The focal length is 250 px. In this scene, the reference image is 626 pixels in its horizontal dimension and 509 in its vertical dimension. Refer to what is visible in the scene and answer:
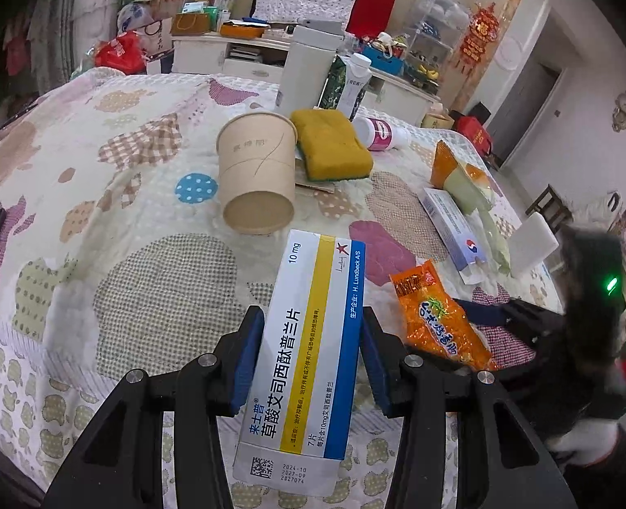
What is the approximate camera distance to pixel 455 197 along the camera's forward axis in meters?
0.285

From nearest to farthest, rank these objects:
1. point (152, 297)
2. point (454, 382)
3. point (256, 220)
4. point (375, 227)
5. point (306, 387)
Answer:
point (454, 382) < point (306, 387) < point (152, 297) < point (256, 220) < point (375, 227)

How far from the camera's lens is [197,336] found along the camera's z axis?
13.8 cm

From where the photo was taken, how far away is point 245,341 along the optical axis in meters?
0.089

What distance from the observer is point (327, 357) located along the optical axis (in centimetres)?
9.8

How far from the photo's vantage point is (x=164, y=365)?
12.1 centimetres

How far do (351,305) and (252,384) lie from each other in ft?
0.183

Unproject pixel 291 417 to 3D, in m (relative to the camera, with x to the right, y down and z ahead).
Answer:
(-0.008, 0.062, 0.082)

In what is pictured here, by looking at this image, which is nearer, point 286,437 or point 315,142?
point 286,437

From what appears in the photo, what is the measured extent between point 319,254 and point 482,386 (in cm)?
9.5

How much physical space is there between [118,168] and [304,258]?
23.0 cm

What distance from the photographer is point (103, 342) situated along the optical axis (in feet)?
0.364

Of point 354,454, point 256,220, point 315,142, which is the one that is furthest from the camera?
point 315,142

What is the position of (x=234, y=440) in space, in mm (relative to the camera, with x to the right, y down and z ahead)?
(-43, 104, 108)

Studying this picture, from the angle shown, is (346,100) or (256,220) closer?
(256,220)

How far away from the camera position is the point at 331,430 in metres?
0.080

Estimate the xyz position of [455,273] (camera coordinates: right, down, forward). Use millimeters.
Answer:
(153, 20, 241)

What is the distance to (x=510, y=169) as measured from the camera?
8.494ft

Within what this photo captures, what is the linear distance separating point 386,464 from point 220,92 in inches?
20.64

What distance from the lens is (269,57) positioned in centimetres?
136.5

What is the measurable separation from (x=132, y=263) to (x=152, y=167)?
114mm

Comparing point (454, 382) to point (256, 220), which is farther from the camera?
point (256, 220)

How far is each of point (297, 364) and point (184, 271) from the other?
0.110 m
